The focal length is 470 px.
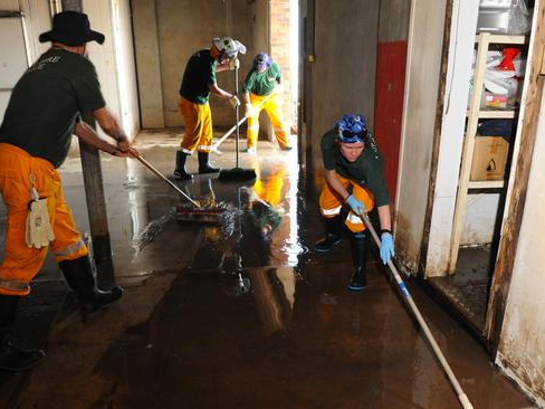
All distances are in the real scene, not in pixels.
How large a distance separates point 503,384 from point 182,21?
34.1 feet

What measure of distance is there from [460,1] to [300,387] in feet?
7.46

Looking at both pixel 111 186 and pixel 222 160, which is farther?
pixel 222 160

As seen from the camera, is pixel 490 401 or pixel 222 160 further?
pixel 222 160

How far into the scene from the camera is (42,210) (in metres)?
2.41

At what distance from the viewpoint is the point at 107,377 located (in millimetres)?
2375

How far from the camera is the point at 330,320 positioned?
288 cm

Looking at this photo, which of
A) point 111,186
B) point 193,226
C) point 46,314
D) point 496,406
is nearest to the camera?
point 496,406

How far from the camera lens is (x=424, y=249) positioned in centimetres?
322

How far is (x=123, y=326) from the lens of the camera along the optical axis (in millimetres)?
2825

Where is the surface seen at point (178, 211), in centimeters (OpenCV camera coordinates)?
(-95, 7, 469)

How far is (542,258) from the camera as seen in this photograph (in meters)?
2.11

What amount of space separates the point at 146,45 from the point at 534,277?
10.4 meters

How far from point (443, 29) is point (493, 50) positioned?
62cm

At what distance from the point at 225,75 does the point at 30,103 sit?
8.96 metres

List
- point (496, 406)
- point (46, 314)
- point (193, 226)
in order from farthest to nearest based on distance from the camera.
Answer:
point (193, 226) → point (46, 314) → point (496, 406)

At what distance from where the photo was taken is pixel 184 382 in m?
2.33

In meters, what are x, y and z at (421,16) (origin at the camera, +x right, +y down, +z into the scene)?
(0.95, -1.21, 3.05)

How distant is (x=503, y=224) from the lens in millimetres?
2338

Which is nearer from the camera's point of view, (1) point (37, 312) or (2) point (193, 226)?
(1) point (37, 312)

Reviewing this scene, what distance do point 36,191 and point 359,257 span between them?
204 centimetres

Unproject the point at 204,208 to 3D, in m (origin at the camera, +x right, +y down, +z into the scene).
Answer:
(-0.67, 0.04, 4.67)

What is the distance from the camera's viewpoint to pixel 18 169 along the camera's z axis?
7.86 ft
